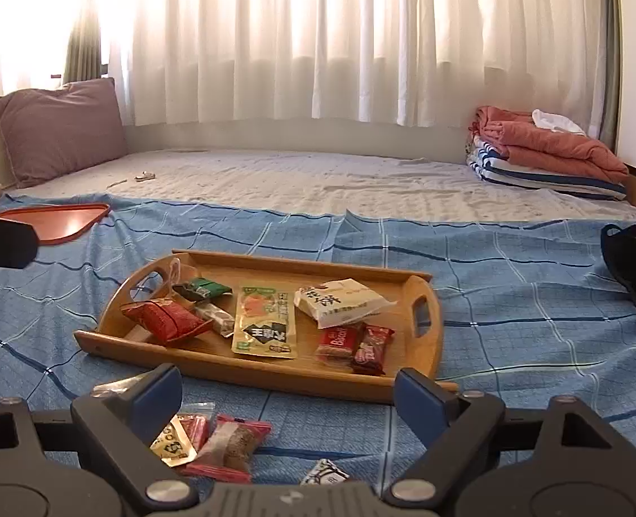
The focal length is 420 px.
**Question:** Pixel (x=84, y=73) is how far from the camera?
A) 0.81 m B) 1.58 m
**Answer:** B

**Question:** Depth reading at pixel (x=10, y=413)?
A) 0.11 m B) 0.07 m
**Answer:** B

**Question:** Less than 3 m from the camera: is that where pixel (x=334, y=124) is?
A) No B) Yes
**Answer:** B

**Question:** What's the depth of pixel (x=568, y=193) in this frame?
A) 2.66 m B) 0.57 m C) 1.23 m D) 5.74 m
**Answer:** C

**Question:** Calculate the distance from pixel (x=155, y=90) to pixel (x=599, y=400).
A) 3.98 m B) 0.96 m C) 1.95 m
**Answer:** C

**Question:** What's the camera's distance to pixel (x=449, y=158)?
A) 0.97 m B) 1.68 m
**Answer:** B

